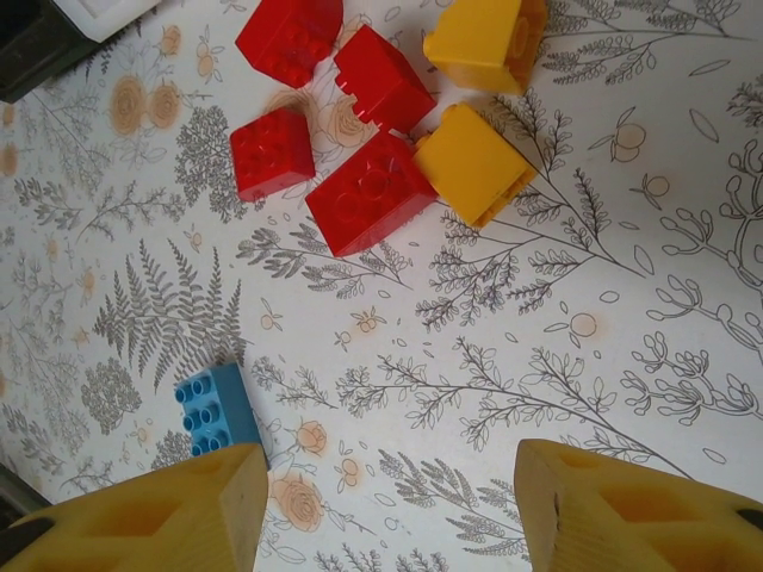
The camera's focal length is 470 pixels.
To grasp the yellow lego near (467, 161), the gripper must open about four centimetres.
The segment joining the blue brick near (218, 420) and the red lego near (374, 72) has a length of nineteen centimetres.
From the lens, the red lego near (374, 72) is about eighteen centimetres away.
